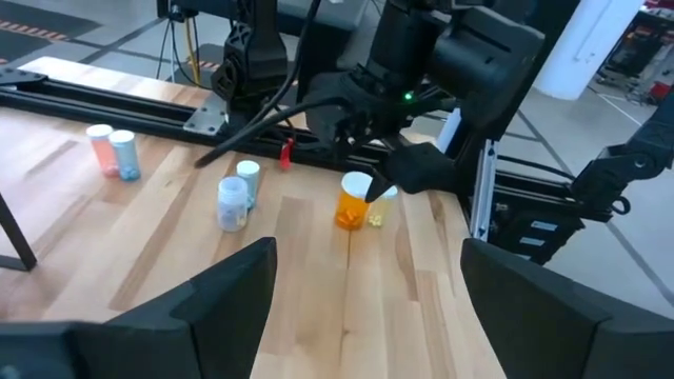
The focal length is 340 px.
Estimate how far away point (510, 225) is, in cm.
59.0
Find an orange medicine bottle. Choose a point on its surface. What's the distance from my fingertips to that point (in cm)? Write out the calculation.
Where the fingertips would meet: at (371, 252), depth: about 11.0 cm
Orange medicine bottle: at (352, 206), depth: about 42.4 cm
Ahead = object depth - fingertip depth = 42.4 - 11.0 = 31.4 cm
Right of the fingertips: about 0.5 cm
Down from the fingertips: about -0.2 cm
Distance = sqrt(ahead^2 + right^2 + down^2) = sqrt(31.4^2 + 0.5^2 + (-0.2)^2) = 31.4 cm
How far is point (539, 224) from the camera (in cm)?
58.3
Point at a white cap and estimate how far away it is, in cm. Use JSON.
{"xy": [356, 180], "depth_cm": 42.5}
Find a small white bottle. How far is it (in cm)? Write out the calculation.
Position in the image: (233, 188)
Edge pixels: (233, 177), (233, 231)
Apparent size = 231 - 177 = 54 px
Real size: about 6.5 cm
Distance = focal length * real size / apparent size = 340 * 6.5 / 54 = 40.9 cm
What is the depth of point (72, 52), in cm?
234.0
